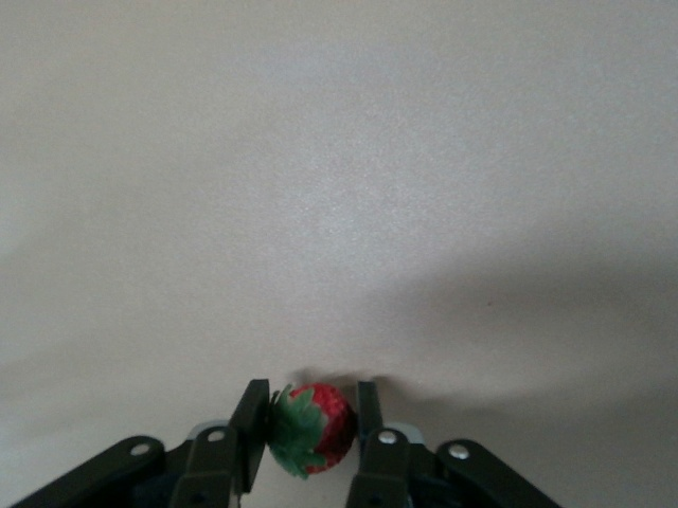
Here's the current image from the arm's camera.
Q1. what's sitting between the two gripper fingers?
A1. a strawberry

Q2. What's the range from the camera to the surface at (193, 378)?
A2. Maybe 191 mm.

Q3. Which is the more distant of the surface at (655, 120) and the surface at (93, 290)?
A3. The more distant is the surface at (93, 290).

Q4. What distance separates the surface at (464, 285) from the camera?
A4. Its depth is about 154 mm.

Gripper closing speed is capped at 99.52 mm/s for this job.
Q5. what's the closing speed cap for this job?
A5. 99.52 mm/s

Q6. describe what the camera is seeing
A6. A black two-finger gripper has a red strawberry with green leaves between its fingertips, over a plain pale surface with soft shadows.

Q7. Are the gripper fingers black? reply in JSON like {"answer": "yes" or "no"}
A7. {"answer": "yes"}

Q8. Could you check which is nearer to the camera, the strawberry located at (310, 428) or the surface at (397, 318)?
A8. The strawberry located at (310, 428) is the nearer one.

